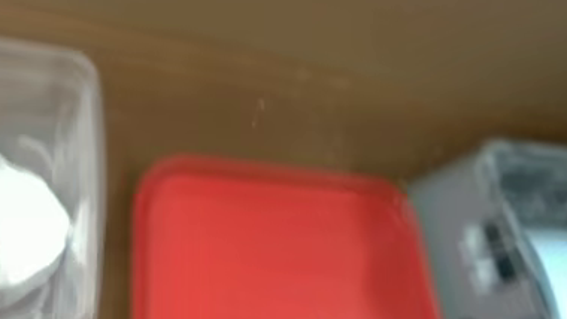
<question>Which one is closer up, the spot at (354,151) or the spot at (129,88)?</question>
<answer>the spot at (129,88)</answer>
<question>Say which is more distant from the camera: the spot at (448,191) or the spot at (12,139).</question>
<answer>the spot at (448,191)</answer>
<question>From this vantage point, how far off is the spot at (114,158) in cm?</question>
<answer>roughly 40.7 centimetres</answer>
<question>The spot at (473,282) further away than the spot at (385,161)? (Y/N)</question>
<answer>N</answer>
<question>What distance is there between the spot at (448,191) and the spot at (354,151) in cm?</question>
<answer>roughly 10.4 centimetres</answer>
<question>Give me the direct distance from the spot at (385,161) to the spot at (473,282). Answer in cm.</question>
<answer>roughly 15.7 centimetres</answer>
